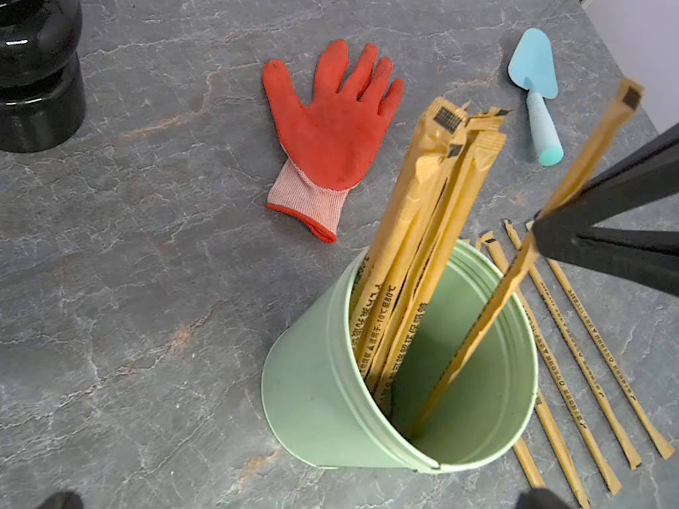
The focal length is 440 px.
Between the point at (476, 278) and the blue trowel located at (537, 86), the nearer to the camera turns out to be the point at (476, 278).
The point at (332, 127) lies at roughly 17.0 in from the camera.
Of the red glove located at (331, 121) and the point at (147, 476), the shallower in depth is the point at (147, 476).
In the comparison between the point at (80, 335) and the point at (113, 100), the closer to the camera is the point at (80, 335).
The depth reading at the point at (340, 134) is 17.0 in.
